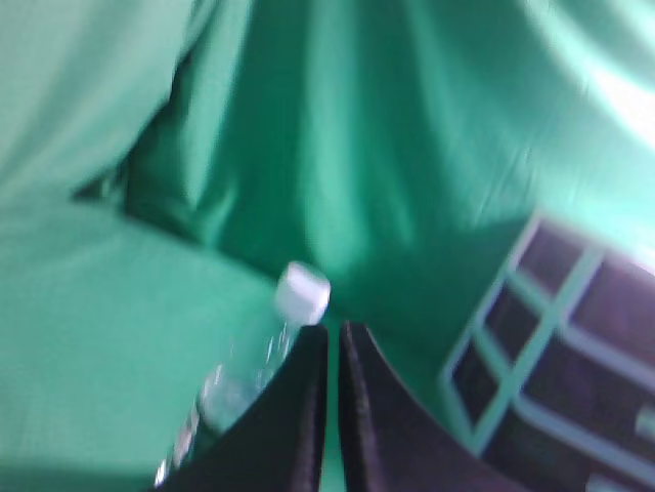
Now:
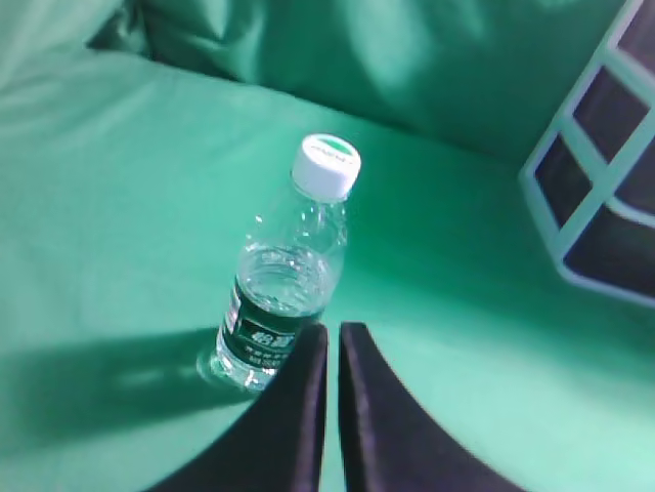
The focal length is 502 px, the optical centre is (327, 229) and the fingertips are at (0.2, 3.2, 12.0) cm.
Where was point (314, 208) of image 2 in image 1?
[282, 332]
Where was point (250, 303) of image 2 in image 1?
[207, 426]
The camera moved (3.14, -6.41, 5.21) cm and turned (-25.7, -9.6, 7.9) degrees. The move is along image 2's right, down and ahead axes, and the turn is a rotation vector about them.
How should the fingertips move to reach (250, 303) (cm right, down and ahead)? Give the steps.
In image 1: (207, 426)
Lens distortion: small
Corrected for the turn = (207, 426) rotated by (25.7, 9.6, -7.9) degrees = (310, 198)
Disparity in y = 198 - 303 = -105 px
Pixels from centre = 198 - 229 = -31 px
Depth = (focal length * move down - pixels from centre * move ahead) / disparity = (502 * (-6.41) - (-31) * 5.21) / (-105) = (-3217.82 - (-161.51)) / (-105) = -3056.31 / (-105) = 29.1 cm
Right of the camera = (x - centre x) * depth / focal length = (250 - 327) * 29.1 / 502 = -4.5 cm
Down from the camera = (y - centre y) * depth / focal length = (303 - 229) * 29.1 / 502 = 4.3 cm
Offset = (right, down, depth) - fingertips = (-4.5, 4.3, 29.1) - (0.2, 3.2, 12.0) = (-4.7, 1.1, 17.1) cm
If I closed now, would that point be between the fingertips? no
